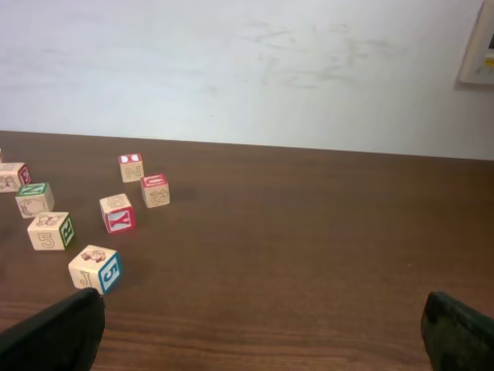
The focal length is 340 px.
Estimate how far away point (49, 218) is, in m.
0.351
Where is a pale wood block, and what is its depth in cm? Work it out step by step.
Location: (50, 230)
Endpoints: (51, 212), (51, 249)
Size in the image = 249 − 212 = 37 px
Actual size ≈ 3.9 cm
Distance from the camera = focal length × actual size ÷ size in the image = 340 × 3.9 ÷ 37 = 35.8 cm
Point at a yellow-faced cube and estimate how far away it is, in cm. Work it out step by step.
Location: (96, 268)
Endpoints: (69, 263), (120, 274)
Size in the image = √((120 − 69)² + (274 − 263)²) = 52 px
Actual size ≈ 4.5 cm
Distance from the camera = focal length × actual size ÷ size in the image = 340 × 4.5 ÷ 52 = 29.4 cm
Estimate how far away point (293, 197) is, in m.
0.483
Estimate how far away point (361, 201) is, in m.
0.483
